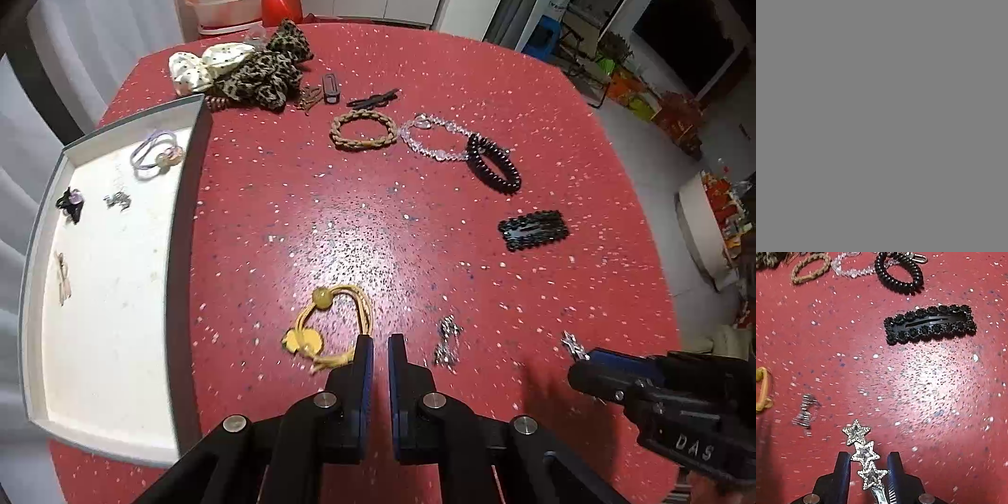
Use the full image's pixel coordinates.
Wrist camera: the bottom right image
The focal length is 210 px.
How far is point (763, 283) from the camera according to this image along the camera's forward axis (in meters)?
0.275

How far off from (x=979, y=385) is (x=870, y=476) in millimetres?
108

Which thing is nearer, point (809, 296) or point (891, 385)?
point (891, 385)

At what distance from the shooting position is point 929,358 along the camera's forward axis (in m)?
0.176

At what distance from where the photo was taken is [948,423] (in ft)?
0.516

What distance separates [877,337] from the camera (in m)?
0.193

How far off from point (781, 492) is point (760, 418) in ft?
0.274

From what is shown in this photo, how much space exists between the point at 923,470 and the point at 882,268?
19.6 cm

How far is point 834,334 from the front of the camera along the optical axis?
0.206m

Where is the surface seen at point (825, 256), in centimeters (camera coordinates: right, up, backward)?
(-7.0, 16.4, -24.2)

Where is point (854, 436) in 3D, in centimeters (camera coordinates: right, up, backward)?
(-1.7, -3.6, -12.9)

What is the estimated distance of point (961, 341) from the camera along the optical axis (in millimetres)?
173

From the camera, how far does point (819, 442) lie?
0.584ft

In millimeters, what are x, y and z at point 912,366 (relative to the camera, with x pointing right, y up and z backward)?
(25, 10, -178)

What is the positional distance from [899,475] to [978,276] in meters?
0.203

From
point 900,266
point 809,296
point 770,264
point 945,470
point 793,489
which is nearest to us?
point 945,470

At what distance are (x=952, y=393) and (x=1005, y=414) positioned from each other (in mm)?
48

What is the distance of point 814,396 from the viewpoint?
192 millimetres

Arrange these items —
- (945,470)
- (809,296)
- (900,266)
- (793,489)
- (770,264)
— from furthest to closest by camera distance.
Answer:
(770,264) → (809,296) → (900,266) → (793,489) → (945,470)

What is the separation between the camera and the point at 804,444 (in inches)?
7.12

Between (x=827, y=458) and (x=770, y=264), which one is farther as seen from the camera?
(x=770, y=264)

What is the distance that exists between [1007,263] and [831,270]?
0.208 metres

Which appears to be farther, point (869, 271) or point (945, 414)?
point (869, 271)
